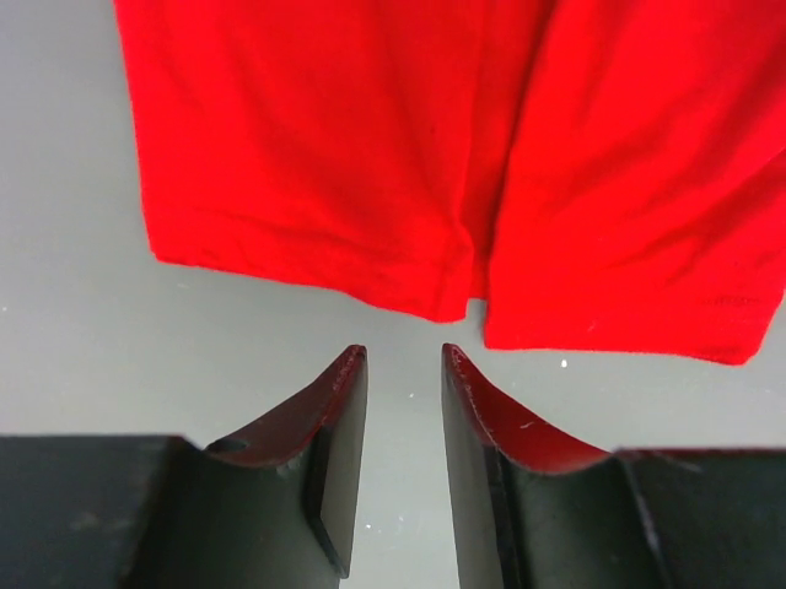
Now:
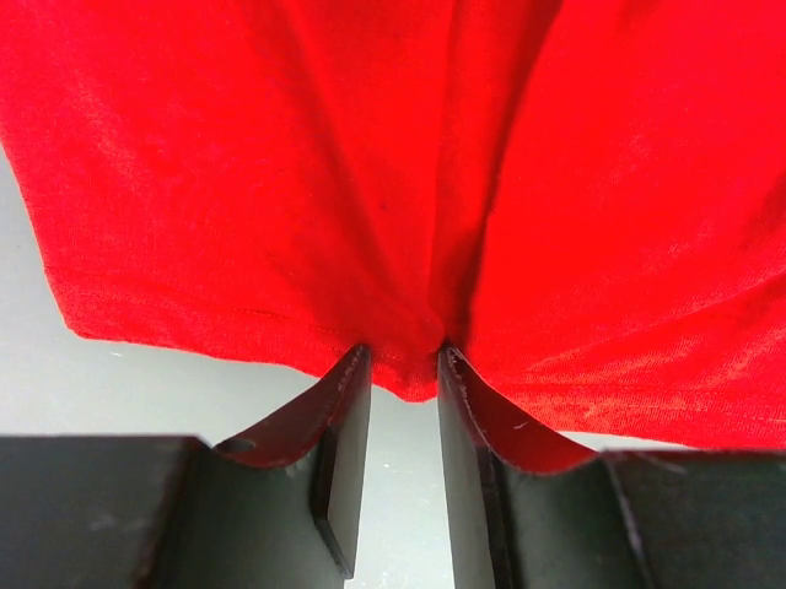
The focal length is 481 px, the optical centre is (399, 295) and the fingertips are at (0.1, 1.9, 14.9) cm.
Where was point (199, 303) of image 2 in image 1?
[265, 228]
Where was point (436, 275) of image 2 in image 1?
[469, 197]
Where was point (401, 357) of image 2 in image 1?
[434, 279]
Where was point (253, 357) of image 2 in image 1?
[309, 280]
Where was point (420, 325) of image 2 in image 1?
[454, 244]
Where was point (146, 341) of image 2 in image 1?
[215, 266]
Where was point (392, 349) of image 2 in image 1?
[425, 272]
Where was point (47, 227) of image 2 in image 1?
[148, 157]
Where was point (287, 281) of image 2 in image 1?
[342, 206]
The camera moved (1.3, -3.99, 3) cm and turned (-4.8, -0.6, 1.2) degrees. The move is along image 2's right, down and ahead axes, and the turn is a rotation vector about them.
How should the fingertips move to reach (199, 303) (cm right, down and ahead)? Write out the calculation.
Same point in image 1: (265, 228)
Lens distortion: small
With the camera's turn undone = (265, 228) rotated by (4.8, 0.6, -1.2) degrees = (267, 189)
Shift in y = 189 − 303 = -114 px
Pixels from centre = 189 − 295 = -106 px
Depth = (focal length × move down − pixels from centre × move ahead) ÷ shift = (481 × (-3.99) − (-106) × 3) ÷ (-114) = (-1919.19 − (-318)) ÷ (-114) = -1601.19 ÷ (-114) = 14.0 cm
Right of the camera = (x − centre x) × depth ÷ focal length = (199 − 399) × 14.0 ÷ 481 = -5.8 cm
Down from the camera = (y − centre y) × depth ÷ focal length = (303 − 295) × 14.0 ÷ 481 = 0.2 cm
From the fingertips = (right, down, depth) − fingertips = (-5.8, 0.2, 14.0) − (0.1, 1.9, 14.9) = (-5.9, -1.7, -0.9) cm
Would closing now pinch that exact spot? no
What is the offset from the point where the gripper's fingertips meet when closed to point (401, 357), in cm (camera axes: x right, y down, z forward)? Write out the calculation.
Same point in image 1: (434, 279)
Lens distortion: small
With the camera's turn undone = (434, 279) rotated by (4.8, 0.6, -1.2) degrees = (439, 238)
Shift in y = 238 − 357 = -119 px
Pixels from centre = 238 − 295 = -57 px
Depth = (focal length × move down − pixels from centre × move ahead) ÷ shift = (481 × (-3.99) − (-57) × 3) ÷ (-119) = (-1919.19 − (-171)) ÷ (-119) = -1748.19 ÷ (-119) = 14.7 cm
Right of the camera = (x − centre x) × depth ÷ focal length = (401 − 399) × 14.7 ÷ 481 = 0.1 cm
Down from the camera = (y − centre y) × depth ÷ focal length = (357 − 295) × 14.7 ÷ 481 = 1.9 cm
From the fingertips = (right, down, depth) − fingertips = (0.1, 1.9, 14.7) − (0.1, 1.9, 14.9) = (0.0, 0.0, -0.2) cm
Would closing now pinch that exact spot? yes
